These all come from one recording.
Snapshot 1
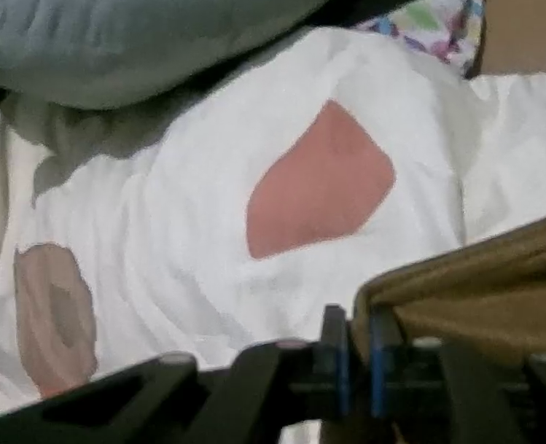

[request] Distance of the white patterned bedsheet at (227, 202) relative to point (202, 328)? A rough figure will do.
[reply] 0.05 meters
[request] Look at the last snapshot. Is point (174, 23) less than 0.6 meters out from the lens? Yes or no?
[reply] Yes
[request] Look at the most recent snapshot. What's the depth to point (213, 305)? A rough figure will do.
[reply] 0.22 meters
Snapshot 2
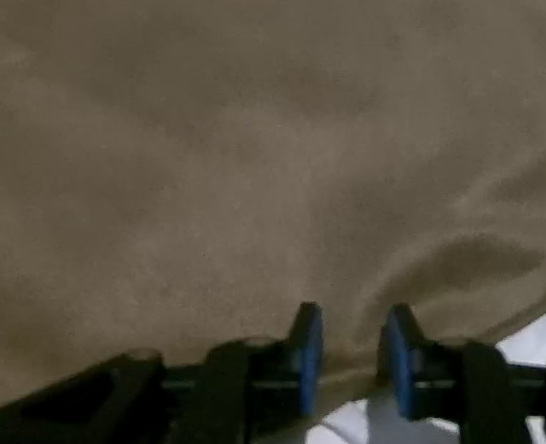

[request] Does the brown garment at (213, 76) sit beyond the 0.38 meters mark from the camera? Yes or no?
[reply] No
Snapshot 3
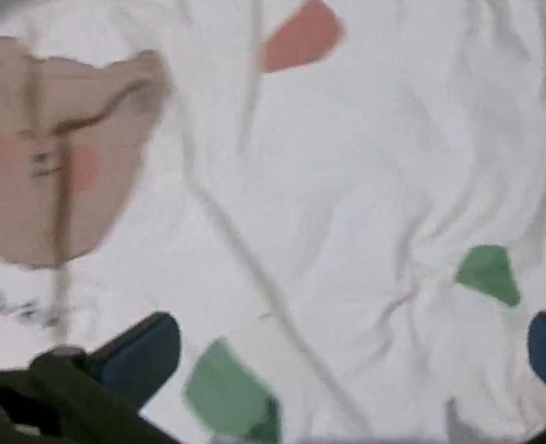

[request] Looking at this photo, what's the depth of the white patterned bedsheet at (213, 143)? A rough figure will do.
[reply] 0.37 meters
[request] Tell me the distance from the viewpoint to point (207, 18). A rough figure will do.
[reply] 0.40 meters
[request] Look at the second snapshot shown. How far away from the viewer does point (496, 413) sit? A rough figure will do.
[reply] 0.08 meters
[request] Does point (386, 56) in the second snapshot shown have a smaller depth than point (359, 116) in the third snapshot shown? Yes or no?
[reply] Yes
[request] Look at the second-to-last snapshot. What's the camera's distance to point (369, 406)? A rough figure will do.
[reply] 0.15 meters
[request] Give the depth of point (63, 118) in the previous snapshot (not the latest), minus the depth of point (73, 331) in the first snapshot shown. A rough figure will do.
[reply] -0.08 meters
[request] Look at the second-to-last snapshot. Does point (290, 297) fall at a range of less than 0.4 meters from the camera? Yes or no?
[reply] Yes
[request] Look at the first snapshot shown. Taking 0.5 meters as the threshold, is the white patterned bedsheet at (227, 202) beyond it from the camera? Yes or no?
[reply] No
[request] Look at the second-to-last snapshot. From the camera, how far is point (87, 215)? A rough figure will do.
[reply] 0.16 meters
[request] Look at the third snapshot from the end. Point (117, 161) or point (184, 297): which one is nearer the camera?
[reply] Point (184, 297)
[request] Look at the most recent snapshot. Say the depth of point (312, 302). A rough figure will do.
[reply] 0.34 meters
